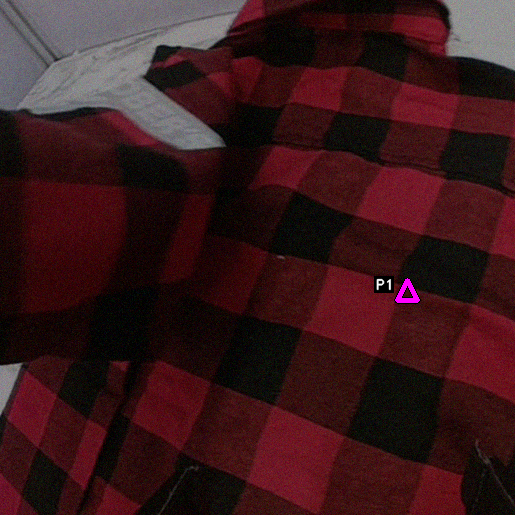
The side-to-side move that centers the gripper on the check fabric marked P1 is 4 cm to the right.
